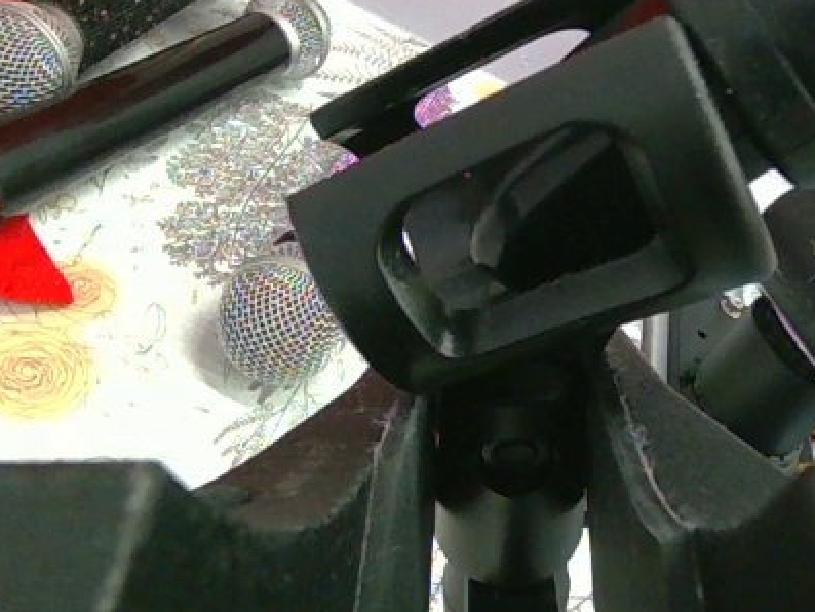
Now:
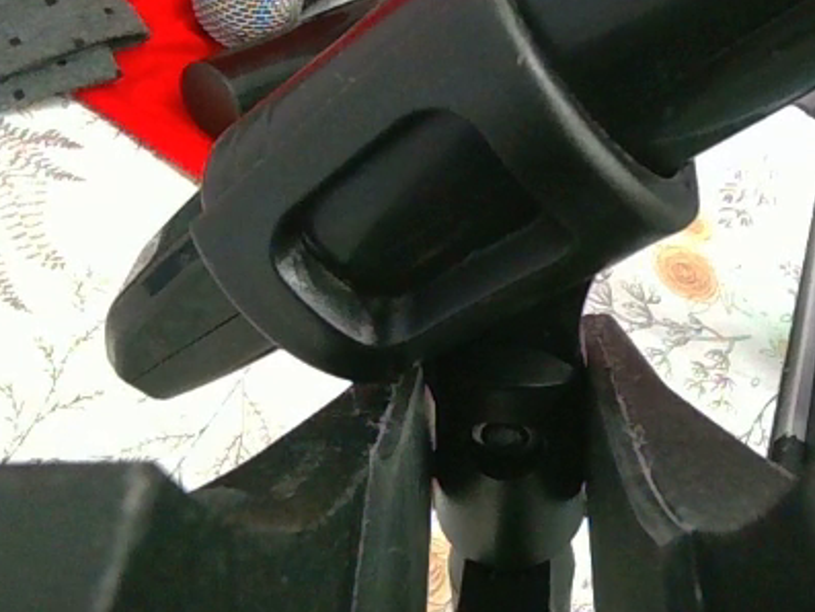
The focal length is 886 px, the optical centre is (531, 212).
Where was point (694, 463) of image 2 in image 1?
on the gripper
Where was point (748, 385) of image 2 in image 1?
hidden
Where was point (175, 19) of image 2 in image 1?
out of view
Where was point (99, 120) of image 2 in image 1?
out of view
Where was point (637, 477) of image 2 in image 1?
on the gripper
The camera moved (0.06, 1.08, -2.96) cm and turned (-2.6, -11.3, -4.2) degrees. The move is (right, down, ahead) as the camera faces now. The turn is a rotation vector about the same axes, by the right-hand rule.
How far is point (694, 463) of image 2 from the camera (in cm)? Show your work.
In image 1: it moves with the camera, so can't triangulate
Depth ~ 8.2 cm
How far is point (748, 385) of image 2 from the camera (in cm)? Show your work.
In image 1: hidden, so can't triangulate
Depth ~ 42.5 cm
